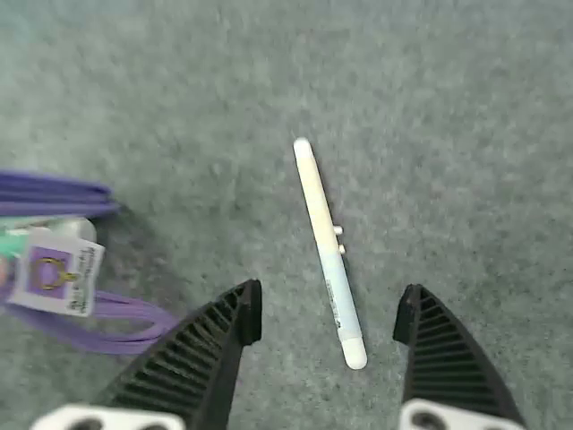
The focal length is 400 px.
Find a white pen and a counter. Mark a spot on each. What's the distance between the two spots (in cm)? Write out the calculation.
White pen: at (318, 215), depth ≈ 24.6 cm
Counter: at (466, 134), depth ≈ 27.2 cm
Gap in the image plane ≈ 11.4 cm
Depth gap = 27.2 − 24.6 = 2.6 cm
Straight-line distance = √(gap in the image plane² + depth gap²) = √(11.4² + 2.6²) = 11.7 cm
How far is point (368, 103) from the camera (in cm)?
28.5
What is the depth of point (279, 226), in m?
0.25
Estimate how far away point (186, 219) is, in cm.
25.4
